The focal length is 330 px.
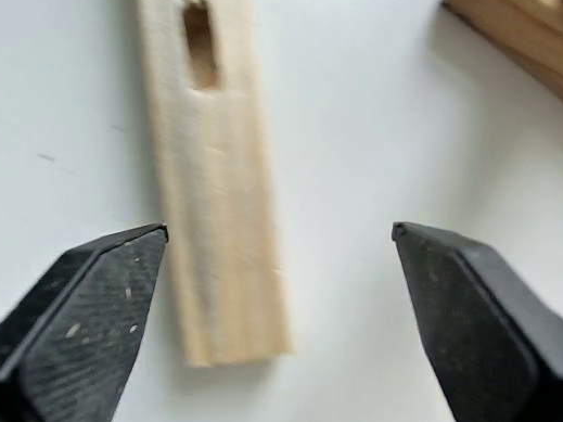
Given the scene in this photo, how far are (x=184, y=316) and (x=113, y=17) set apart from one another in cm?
10.6

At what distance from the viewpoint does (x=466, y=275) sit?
0.060 metres

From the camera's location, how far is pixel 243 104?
0.114 meters

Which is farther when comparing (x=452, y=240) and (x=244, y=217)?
(x=244, y=217)

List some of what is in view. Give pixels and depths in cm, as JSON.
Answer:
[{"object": "slotted leg", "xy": [210, 150], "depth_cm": 11.2}]

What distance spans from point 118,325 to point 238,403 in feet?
0.219

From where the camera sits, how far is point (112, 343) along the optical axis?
0.070 meters

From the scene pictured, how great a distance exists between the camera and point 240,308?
113 millimetres

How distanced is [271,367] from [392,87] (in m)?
0.117

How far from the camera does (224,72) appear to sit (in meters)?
0.113

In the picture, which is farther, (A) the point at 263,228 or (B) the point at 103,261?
(A) the point at 263,228

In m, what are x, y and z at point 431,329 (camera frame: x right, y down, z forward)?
(0.035, 0.027, 0.075)

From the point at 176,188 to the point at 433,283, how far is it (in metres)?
0.082

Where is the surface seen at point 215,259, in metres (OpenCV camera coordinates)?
(-0.022, 0.017, 0.112)

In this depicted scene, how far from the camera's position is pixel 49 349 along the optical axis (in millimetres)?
54

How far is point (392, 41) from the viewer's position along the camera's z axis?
5.15 inches

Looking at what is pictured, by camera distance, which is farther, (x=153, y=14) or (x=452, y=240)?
(x=153, y=14)

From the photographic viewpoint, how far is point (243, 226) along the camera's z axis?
0.113 meters
